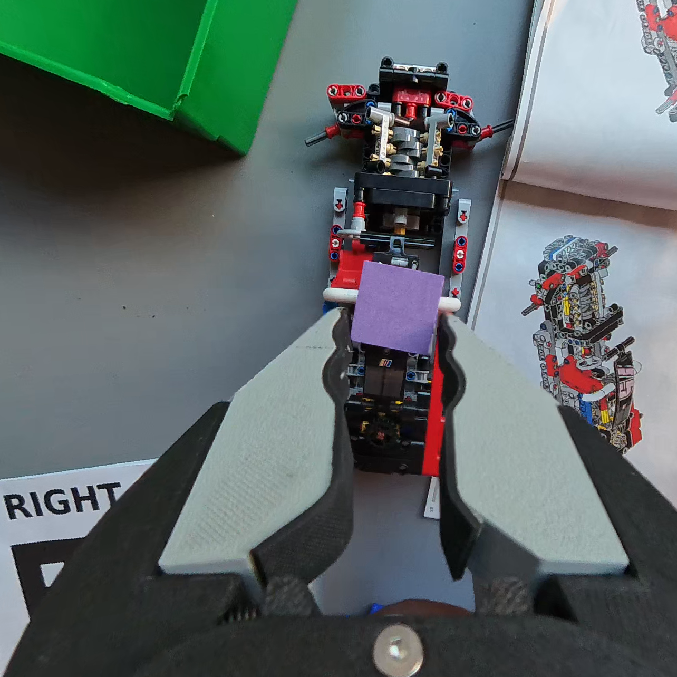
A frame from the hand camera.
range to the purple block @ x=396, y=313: 13.2 centimeters.
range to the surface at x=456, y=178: 28.2 centimeters.
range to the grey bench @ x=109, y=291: 32.8 centimeters.
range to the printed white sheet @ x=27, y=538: 35.7 centimeters.
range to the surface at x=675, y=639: 4.7 centimeters.
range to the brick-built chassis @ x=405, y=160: 25.4 centimeters.
